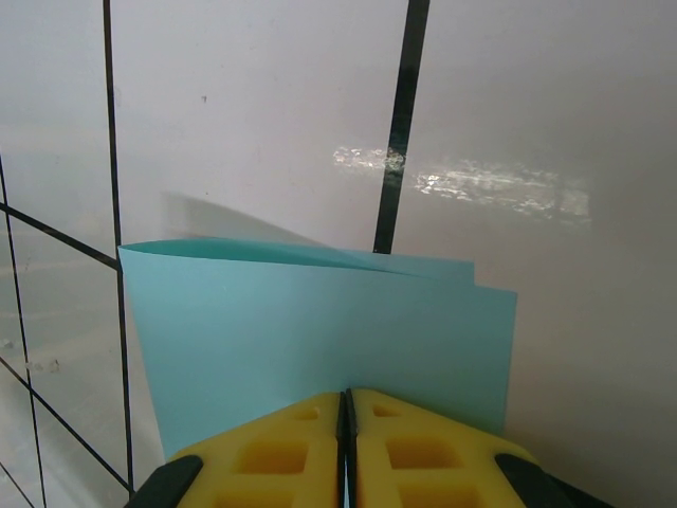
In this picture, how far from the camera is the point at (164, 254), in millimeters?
114

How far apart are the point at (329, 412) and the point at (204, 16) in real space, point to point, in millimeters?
93

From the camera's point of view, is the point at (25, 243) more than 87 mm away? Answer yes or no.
Yes

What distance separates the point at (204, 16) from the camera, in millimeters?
98

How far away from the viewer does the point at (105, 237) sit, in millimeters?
145

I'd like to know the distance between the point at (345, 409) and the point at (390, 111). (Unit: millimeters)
58

